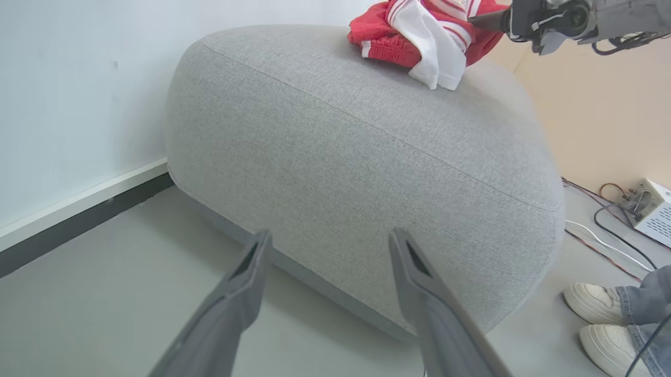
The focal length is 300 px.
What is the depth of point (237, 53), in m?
0.357
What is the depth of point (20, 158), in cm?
34.0
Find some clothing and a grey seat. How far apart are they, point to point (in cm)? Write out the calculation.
Clothing: pixel (414, 34), depth ≈ 34.1 cm
Grey seat: pixel (328, 154), depth ≈ 32.4 cm
Offset in the image plane ≈ 17.7 cm
Depth offset = 34.1 - 32.4 = 1.7 cm
Total distance = √(offset in the image plane² + depth offset²) = √(17.7² + 1.7²) = 17.8 cm
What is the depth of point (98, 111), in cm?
40.1
